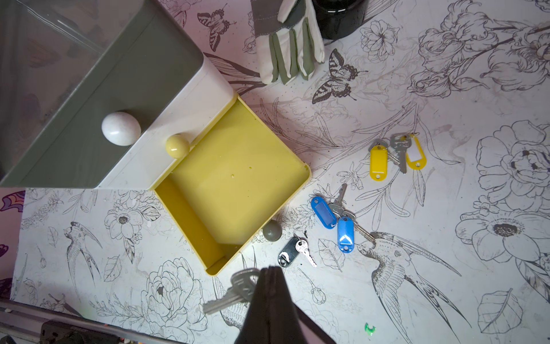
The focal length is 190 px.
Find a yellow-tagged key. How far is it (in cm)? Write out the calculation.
Pixel: (379, 148)
Endpoints: (378, 181), (379, 140)
Size in pixels = √((379 − 378)² + (181 − 140)²) = 41 px
True size ≈ 5.7 cm
Distance from the camera = focal length × true size / size in pixels = 190 × 5.7 / 41 = 26.4 cm
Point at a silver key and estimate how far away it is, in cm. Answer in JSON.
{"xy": [337, 205], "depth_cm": 29.1}
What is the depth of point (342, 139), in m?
0.300
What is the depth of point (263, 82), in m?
0.342
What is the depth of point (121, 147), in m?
0.202
